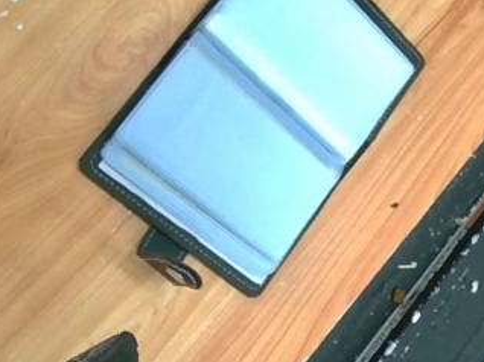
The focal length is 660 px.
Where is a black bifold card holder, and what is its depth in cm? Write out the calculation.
Location: (227, 148)
Opposite edges: (171, 50), (337, 183)
Apparent size = √((337 - 171)² + (183 - 50)²) = 213 px
True size ≈ 9.9 cm
Depth = focal length × true size / apparent size = 660 × 9.9 / 213 = 30.7 cm
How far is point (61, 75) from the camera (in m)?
0.28
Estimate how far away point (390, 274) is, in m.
0.37
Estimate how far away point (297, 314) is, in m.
0.34
